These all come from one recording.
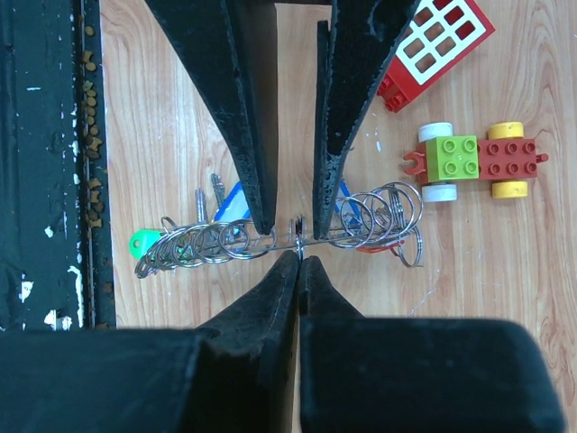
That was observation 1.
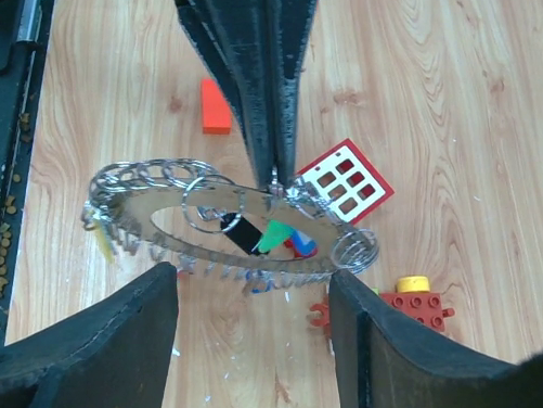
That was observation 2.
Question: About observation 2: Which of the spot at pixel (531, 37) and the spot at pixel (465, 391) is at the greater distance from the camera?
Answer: the spot at pixel (531, 37)

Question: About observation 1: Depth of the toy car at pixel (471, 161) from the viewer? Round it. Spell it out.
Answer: eleven inches

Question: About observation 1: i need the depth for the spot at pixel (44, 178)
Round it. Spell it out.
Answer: twelve inches

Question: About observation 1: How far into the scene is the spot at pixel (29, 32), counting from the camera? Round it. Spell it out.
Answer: twelve inches

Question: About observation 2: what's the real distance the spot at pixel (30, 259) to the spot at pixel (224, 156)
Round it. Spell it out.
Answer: seven inches

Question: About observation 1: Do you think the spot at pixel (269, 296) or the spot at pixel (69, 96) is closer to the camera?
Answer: the spot at pixel (269, 296)

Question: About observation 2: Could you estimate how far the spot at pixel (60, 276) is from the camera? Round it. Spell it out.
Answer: fourteen inches

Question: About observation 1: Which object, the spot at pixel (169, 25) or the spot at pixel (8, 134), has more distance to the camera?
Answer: the spot at pixel (8, 134)

